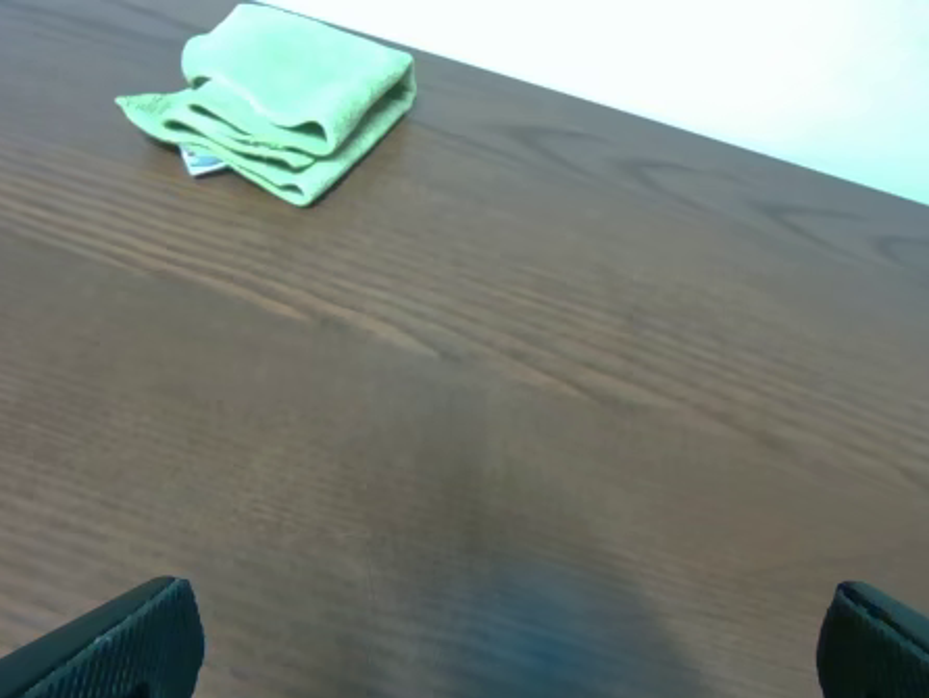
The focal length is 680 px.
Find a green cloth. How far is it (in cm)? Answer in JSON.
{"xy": [298, 94], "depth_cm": 38.9}
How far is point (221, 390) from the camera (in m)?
0.276
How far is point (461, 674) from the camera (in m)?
0.221
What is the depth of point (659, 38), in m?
0.547
